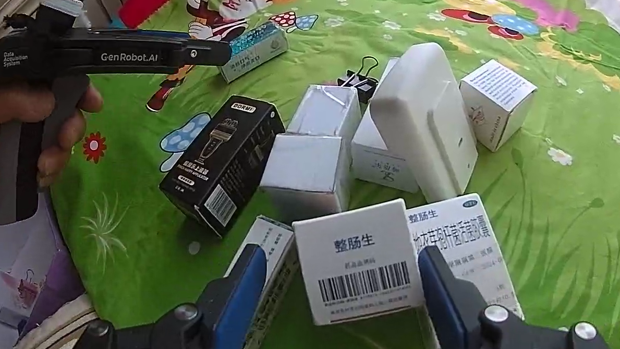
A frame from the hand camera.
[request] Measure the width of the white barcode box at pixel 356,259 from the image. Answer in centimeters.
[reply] 3.9 cm.
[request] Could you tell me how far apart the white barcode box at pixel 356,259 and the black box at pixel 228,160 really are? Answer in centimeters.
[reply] 10.5 cm.
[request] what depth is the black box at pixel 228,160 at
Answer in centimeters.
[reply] 17.5 cm.
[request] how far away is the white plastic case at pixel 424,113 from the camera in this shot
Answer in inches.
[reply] 5.9 in.
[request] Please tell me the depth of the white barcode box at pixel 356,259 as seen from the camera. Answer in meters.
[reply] 0.104 m.
